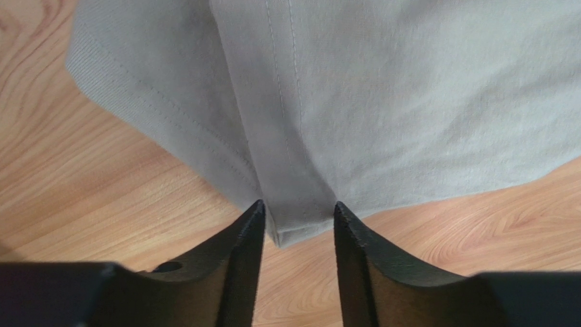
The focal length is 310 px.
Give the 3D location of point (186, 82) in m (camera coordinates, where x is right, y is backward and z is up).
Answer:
(-0.041, -0.126, 0.032)

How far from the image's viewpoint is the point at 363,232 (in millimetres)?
102

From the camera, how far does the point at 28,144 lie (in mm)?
136

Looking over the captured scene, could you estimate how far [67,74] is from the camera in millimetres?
121

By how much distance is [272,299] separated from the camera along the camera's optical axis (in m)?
0.208

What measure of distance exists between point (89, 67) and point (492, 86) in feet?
0.547

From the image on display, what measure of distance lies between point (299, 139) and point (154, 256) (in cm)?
11.0

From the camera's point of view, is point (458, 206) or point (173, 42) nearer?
point (173, 42)

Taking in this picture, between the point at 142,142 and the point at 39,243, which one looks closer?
the point at 142,142

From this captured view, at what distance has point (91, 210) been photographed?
0.157 metres

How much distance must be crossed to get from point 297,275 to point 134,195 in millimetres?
107

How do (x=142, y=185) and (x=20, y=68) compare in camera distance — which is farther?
(x=142, y=185)

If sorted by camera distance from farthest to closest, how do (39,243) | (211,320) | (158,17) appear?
(39,243), (158,17), (211,320)

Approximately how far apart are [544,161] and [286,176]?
135mm

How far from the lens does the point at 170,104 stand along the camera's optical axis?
0.428 feet

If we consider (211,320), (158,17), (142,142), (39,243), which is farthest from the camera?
(39,243)

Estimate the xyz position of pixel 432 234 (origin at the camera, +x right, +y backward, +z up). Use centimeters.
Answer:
(8.6, -18.5, -4.3)

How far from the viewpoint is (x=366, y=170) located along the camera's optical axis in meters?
0.152

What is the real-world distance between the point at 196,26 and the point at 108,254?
135 millimetres

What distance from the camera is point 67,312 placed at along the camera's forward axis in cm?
3.1

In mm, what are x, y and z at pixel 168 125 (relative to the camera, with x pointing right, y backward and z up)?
(-52, -135, 16)

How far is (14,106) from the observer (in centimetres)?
12.7

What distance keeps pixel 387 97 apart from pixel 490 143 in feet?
0.201
